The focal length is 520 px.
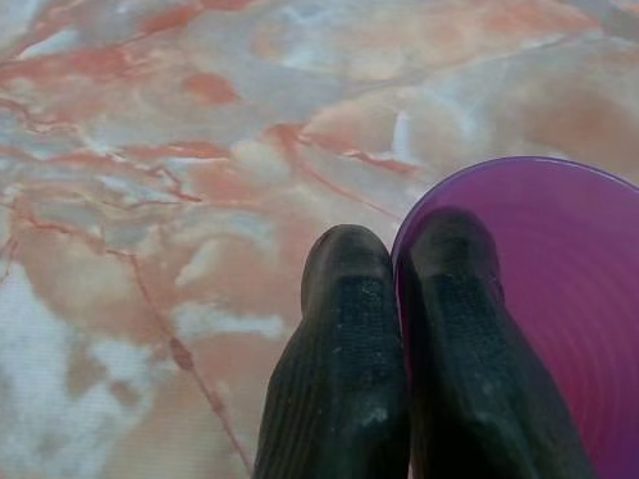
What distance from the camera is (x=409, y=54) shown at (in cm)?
26.9

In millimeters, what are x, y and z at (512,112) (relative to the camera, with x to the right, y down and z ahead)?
(95, -63, 250)

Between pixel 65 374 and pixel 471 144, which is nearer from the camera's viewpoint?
pixel 65 374

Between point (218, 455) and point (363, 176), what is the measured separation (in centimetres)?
12.1

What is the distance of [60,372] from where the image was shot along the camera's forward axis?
0.17 meters

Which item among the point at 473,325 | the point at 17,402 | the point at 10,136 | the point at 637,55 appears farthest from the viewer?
the point at 637,55

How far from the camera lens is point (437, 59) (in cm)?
26.9

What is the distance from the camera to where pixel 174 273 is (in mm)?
192

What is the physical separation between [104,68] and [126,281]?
11.7cm

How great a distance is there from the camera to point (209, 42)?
0.866 feet

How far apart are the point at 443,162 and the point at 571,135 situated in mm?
71

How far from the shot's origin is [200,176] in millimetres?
217

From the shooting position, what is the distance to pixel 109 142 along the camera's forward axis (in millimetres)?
224

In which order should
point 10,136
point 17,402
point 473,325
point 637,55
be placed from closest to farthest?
point 473,325 → point 17,402 → point 10,136 → point 637,55

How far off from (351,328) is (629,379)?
0.300ft

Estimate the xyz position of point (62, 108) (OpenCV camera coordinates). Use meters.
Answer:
(-0.113, -0.058, 0.234)

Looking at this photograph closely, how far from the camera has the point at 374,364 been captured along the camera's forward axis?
6.2 cm

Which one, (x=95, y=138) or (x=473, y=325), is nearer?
(x=473, y=325)

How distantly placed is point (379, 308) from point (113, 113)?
0.20 meters

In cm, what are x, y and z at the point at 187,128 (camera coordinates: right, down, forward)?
(-5.8, -4.8, 23.1)

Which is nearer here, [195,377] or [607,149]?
[195,377]

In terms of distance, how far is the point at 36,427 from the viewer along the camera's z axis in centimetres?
16.2

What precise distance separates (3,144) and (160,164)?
6.5 centimetres
